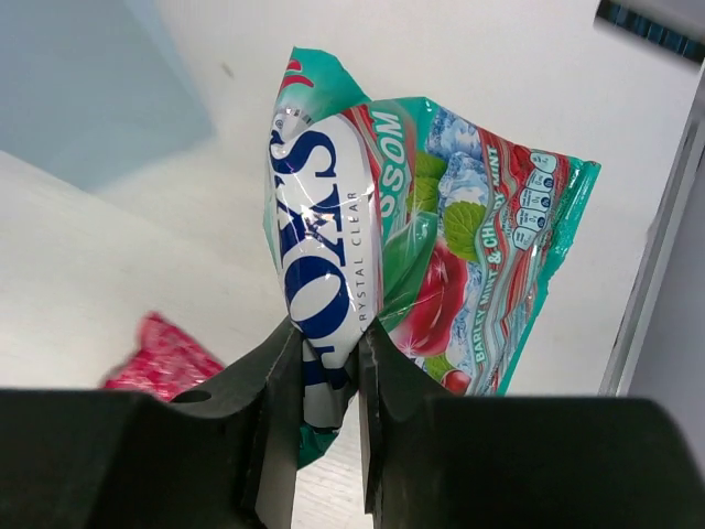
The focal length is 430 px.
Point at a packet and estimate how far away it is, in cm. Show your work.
Location: (412, 219)
Edges: (303, 462), (447, 110)
Size in the image = √((447 − 303)² + (462 − 110)²) = 380 px
Real size ≈ 12.3 cm
Depth = focal length × real size ÷ size in the image = 430 × 12.3 ÷ 380 = 13.9 cm
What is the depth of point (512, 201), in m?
0.161
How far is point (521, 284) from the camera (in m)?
0.169
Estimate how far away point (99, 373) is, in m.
0.331
